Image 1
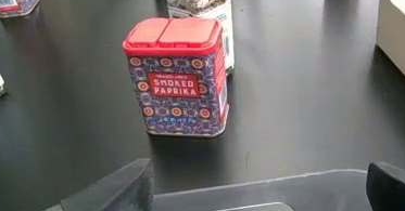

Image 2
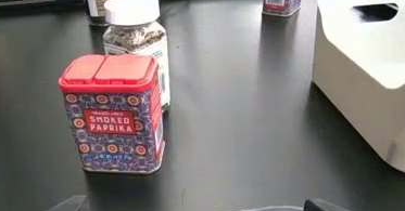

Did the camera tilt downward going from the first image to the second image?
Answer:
No
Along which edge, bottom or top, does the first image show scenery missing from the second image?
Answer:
Bottom
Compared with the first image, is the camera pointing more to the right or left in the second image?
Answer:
Right
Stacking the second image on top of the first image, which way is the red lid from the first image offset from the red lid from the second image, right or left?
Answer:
Right
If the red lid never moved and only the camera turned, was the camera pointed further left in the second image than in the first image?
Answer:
No
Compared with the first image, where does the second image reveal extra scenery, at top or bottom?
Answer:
Top
